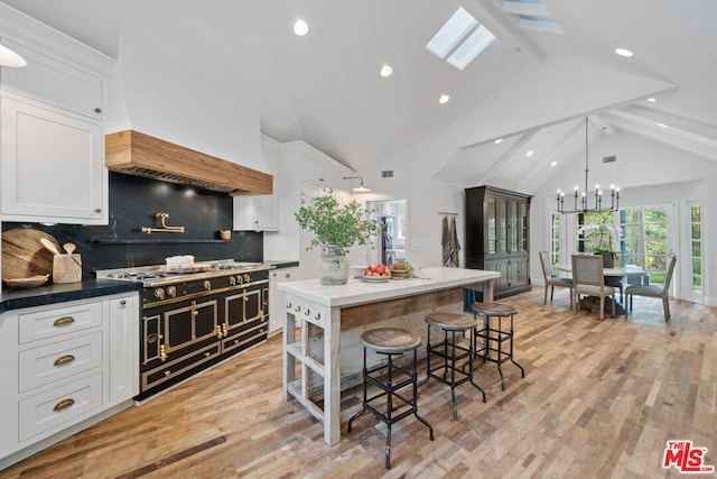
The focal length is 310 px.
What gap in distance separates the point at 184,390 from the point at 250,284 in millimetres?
1171

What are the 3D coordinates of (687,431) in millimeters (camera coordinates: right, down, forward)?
(2154, 1255, 2018)

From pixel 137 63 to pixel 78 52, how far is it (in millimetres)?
361

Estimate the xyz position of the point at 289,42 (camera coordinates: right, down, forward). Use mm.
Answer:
(-680, -1947, 3041)

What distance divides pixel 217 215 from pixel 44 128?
72.0 inches

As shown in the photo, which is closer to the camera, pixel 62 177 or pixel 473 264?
pixel 62 177

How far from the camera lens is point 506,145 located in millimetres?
5734

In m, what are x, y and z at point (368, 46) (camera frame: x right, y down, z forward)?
(0.10, -2.08, 3.32)

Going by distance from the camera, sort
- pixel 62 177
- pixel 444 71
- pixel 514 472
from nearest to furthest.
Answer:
pixel 514 472
pixel 62 177
pixel 444 71

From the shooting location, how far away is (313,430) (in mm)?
2041

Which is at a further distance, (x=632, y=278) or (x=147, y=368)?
(x=632, y=278)

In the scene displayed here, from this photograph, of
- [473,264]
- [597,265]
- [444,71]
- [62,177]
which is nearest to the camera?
[62,177]

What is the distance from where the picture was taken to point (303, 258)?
4.39 m

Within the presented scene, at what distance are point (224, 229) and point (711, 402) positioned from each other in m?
4.86

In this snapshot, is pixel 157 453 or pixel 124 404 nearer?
pixel 157 453

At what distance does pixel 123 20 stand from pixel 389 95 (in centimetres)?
286

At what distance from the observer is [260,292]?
3.58m

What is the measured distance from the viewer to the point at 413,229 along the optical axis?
567 centimetres

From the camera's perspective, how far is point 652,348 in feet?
11.6

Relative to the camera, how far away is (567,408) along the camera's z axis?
2287mm

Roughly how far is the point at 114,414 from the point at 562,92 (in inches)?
230

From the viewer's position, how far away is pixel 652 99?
3555 mm

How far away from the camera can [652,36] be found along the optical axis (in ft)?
7.85
